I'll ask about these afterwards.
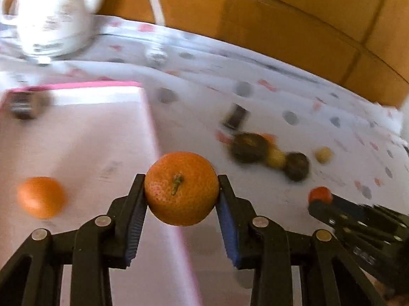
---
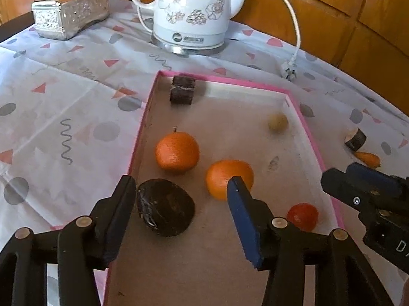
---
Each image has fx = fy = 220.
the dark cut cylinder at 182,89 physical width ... 28 mm.
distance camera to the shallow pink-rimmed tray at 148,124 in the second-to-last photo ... 244 mm.
